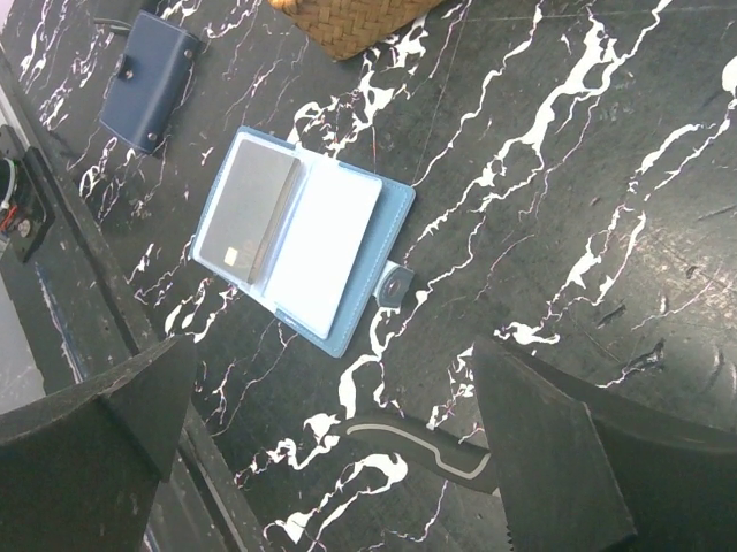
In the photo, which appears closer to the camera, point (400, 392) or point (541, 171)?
point (541, 171)

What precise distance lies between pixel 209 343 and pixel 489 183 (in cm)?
21.9

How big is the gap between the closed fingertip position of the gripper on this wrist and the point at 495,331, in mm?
124

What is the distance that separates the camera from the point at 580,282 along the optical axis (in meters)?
0.228

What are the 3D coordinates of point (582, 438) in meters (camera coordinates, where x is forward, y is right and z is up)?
(0.085, 0.035, -0.027)

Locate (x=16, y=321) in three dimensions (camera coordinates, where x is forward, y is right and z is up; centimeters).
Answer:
(50.8, -37.7, -4.9)

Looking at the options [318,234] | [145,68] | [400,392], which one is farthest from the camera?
[145,68]

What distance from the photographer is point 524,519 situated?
0.364 feet

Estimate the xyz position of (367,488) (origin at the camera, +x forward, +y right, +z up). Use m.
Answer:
(0.269, -0.001, -0.115)

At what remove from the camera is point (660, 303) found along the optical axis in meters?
0.211

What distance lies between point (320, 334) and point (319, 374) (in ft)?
0.093

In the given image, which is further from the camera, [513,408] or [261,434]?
[261,434]

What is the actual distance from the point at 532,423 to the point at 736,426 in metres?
0.138

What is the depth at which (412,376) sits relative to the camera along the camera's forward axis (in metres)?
0.264

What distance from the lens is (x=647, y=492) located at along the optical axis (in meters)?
0.068

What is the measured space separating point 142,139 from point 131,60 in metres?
0.074

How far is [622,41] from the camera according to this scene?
0.764ft

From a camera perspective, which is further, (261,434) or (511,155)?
(261,434)

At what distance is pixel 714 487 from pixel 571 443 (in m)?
0.033

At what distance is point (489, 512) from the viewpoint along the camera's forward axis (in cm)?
23.5

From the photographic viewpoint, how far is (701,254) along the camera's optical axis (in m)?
0.207

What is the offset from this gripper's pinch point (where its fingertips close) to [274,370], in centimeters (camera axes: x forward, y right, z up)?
(16.5, -4.3, -4.1)

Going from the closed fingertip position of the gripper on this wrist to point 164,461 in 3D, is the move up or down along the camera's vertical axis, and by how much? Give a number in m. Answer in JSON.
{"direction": "down", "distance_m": 0.026}

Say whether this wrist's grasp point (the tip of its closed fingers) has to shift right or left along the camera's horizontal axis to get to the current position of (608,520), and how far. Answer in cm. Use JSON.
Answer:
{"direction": "right", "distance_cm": 5.3}

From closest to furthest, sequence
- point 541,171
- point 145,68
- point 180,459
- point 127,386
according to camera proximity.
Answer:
1. point 127,386
2. point 541,171
3. point 180,459
4. point 145,68

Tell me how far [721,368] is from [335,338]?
0.176 metres

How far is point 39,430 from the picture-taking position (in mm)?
74
